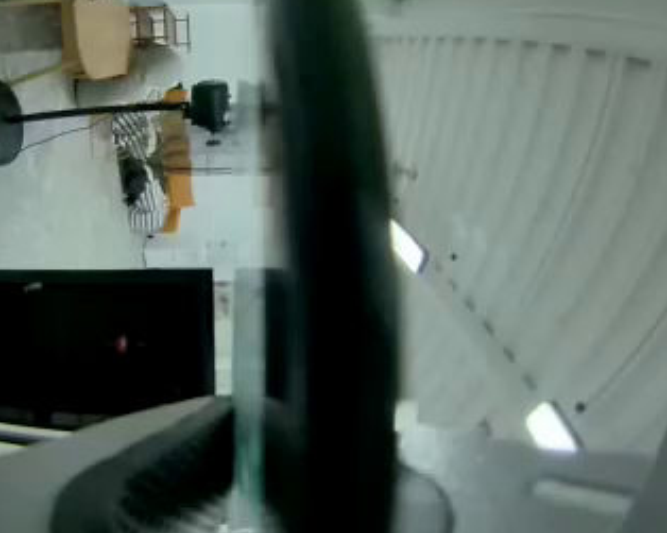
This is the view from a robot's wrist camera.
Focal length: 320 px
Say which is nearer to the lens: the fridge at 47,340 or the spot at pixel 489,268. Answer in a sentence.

In the comparison between the fridge at 47,340 and the spot at pixel 489,268, the closer to the camera is the fridge at 47,340.

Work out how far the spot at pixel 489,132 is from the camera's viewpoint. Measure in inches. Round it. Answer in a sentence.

In camera coordinates, the spot at pixel 489,132 has a depth of 94 inches.

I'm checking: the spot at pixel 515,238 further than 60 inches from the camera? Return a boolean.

True

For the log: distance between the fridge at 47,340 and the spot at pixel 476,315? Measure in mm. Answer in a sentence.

distance from the fridge at 47,340 to the spot at pixel 476,315 is roughly 2781 millimetres

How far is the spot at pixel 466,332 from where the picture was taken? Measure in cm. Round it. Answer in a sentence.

Measured from the camera, the spot at pixel 466,332 is 250 centimetres away.

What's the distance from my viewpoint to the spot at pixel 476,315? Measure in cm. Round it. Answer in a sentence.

The spot at pixel 476,315 lies at roughly 265 centimetres from the camera.

